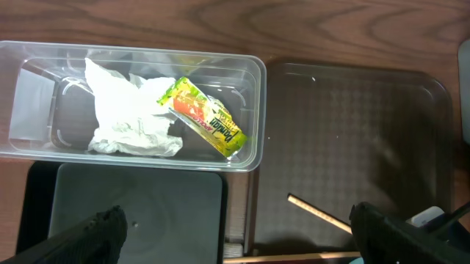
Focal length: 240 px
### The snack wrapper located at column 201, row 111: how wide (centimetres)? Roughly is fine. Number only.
6

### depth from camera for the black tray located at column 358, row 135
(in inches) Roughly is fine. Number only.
15

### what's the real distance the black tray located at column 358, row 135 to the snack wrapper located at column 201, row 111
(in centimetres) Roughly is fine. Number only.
24

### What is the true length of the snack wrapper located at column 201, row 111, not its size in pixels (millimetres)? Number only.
132

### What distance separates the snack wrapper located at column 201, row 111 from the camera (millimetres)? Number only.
349

